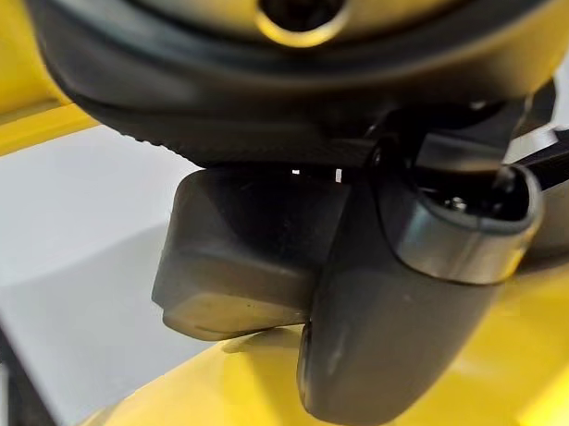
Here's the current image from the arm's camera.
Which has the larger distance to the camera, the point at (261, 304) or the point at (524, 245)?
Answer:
point at (261, 304)
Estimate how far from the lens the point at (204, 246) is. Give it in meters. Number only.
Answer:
0.081
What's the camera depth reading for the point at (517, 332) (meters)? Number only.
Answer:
0.094
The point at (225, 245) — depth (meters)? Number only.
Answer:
0.081
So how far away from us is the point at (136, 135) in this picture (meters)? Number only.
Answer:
0.068
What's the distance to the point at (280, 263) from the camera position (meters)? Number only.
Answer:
0.082
